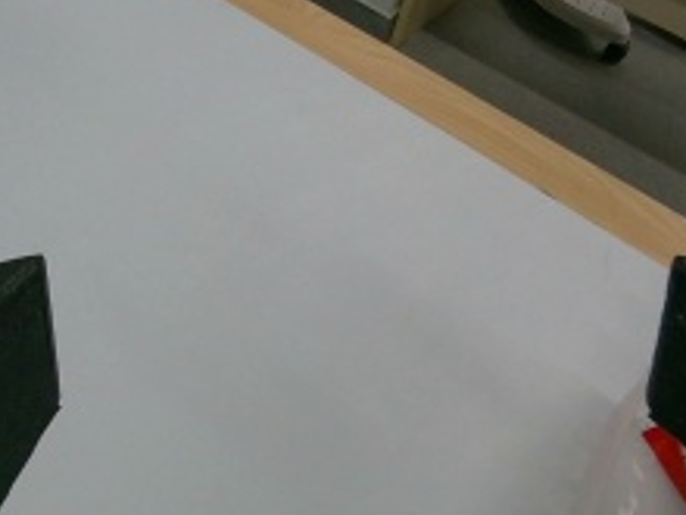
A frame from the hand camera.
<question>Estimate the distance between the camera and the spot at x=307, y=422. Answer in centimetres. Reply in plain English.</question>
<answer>Its depth is about 31.1 centimeters.</answer>
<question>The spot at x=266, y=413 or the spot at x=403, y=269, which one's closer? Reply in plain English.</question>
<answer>The spot at x=266, y=413 is nearer the lens.</answer>
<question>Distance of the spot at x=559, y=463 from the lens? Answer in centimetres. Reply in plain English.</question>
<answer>33.2 centimeters from the camera.</answer>
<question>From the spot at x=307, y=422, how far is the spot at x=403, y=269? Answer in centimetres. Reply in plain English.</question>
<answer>Close to 11.2 centimeters.</answer>
